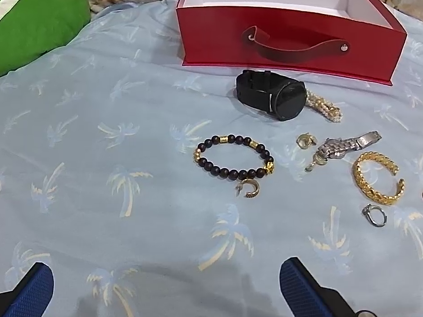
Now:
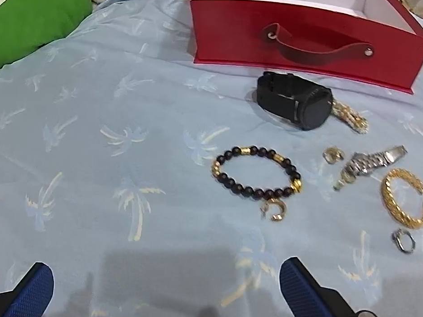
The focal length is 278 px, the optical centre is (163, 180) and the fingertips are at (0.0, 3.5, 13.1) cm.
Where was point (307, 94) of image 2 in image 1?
[280, 87]
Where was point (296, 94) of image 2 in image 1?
[271, 88]
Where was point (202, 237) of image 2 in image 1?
[183, 212]
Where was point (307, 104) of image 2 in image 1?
[280, 97]
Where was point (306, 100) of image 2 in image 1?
[279, 92]
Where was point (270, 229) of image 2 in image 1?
[244, 205]
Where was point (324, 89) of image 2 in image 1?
[297, 83]
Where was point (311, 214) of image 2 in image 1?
[283, 192]
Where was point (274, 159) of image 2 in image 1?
[250, 145]
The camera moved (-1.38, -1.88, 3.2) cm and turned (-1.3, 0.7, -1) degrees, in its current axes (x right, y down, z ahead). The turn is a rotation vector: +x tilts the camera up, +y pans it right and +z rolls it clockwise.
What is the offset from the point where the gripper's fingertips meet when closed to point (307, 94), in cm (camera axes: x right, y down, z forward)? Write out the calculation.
Same point in image 1: (280, 87)
Lens distortion: too large to triangulate
Estimated depth ≈ 21.5 cm
Right of the camera ≈ 12.8 cm
Down from the camera ≈ -7.7 cm
From the fingertips = (right, down, depth) − fingertips = (12.8, -7.7, 21.5) − (0.0, 3.5, 13.1) = (12.8, -11.2, 8.4) cm
Between the fingers? no
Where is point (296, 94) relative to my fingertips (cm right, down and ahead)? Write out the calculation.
Same point in image 1: (271, 88)
Lens distortion: too large to triangulate
Estimated depth ≈ 22.3 cm
Right of the camera ≈ 12.0 cm
Down from the camera ≈ -7.8 cm
From the fingertips = (right, down, depth) − fingertips = (12.0, -7.8, 22.3) − (0.0, 3.5, 13.1) = (12.0, -11.3, 9.2) cm
Between the fingers? no
